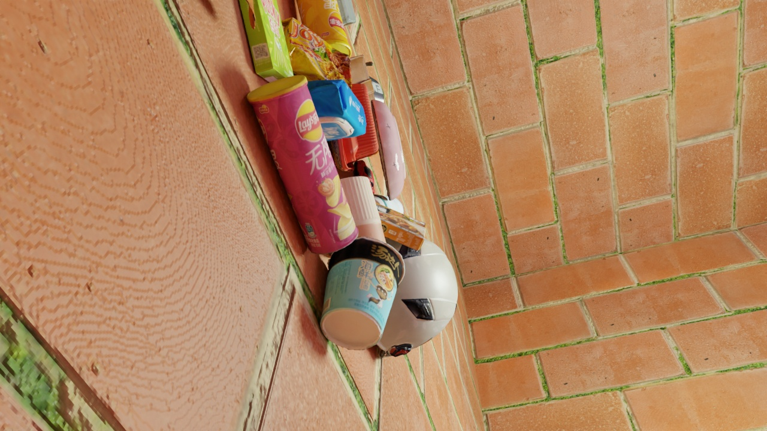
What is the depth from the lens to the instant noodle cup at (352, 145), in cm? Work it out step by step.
Edges: (351, 85), (363, 158)
True size across the line of sight ≈ 13.2 cm
Size in pixels = √((363 − 351)² + (158 − 85)²) = 74 px
Focal length ≈ 550 px
Distance = focal length × true size / size in pixels = 550 × 13.2 / 74 = 98.1 cm
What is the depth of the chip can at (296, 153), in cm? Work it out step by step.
Edges: (273, 81), (342, 248)
True size across the line of sight ≈ 22.1 cm
Size in pixels = √((342 − 273)² + (248 − 81)²) = 181 px
Distance = focal length × true size / size in pixels = 550 × 22.1 / 181 = 67.2 cm
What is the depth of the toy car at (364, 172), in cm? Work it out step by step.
Edges: (355, 161), (373, 194)
True size across the line of sight ≈ 7.7 cm
Size in pixels = √((373 − 355)² + (194 − 161)²) = 38 px
Distance = focal length × true size / size in pixels = 550 × 7.7 / 38 = 111.4 cm
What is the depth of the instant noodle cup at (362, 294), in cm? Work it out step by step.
Edges: (361, 237), (361, 350)
True size across the line of sight ≈ 14.8 cm
Size in pixels = 350 − 237 = 113 px
Distance = focal length × true size / size in pixels = 550 × 14.8 / 113 = 72.0 cm
